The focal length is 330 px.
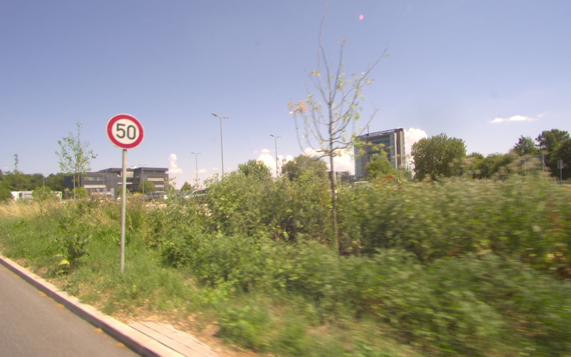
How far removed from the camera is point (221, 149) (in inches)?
1571

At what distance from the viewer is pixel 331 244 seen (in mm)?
7418

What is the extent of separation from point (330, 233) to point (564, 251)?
4.00m

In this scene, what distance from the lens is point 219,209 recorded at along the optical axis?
268 inches

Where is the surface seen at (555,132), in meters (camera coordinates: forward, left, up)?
(66.28, -54.74, 8.89)

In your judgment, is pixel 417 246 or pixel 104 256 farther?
pixel 104 256

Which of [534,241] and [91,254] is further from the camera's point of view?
[91,254]

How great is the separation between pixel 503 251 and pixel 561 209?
816 millimetres

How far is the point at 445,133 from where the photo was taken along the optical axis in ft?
142

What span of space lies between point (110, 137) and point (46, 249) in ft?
13.4

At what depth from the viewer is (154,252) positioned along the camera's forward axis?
23.3 ft

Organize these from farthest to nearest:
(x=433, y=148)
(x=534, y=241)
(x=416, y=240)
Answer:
(x=433, y=148), (x=416, y=240), (x=534, y=241)

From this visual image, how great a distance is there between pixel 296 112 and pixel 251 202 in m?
2.25

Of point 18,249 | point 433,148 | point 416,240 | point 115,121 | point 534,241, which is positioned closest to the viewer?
point 534,241

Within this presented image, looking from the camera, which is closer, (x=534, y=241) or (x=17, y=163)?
(x=534, y=241)

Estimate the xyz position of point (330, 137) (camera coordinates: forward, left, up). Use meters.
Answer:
(6.90, -0.95, 0.82)

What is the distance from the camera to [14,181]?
26.3m

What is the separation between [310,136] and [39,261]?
20.6 feet

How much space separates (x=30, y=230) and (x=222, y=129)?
29.8 meters

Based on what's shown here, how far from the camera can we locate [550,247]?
3.86 meters

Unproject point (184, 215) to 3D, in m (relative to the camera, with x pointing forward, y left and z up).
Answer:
(7.99, 2.46, -0.88)

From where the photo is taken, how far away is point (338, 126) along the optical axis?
6724 millimetres

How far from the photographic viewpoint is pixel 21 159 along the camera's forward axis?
26.6 meters
